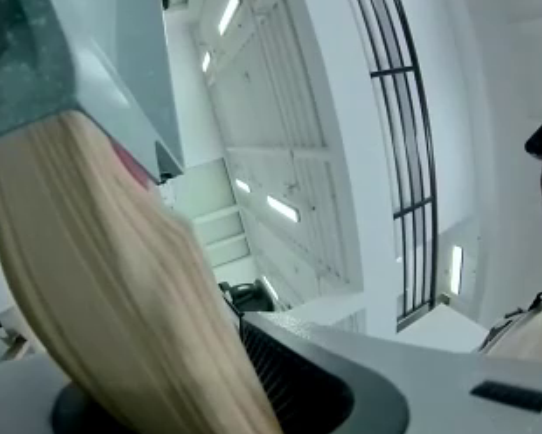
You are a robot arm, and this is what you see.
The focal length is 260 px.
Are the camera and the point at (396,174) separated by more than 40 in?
yes
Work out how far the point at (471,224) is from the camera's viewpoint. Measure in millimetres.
3123 mm
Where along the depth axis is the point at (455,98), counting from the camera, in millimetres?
2280 mm
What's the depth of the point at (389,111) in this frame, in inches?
77.5 in
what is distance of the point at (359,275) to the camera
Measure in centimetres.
220.8 cm
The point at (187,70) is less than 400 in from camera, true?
yes
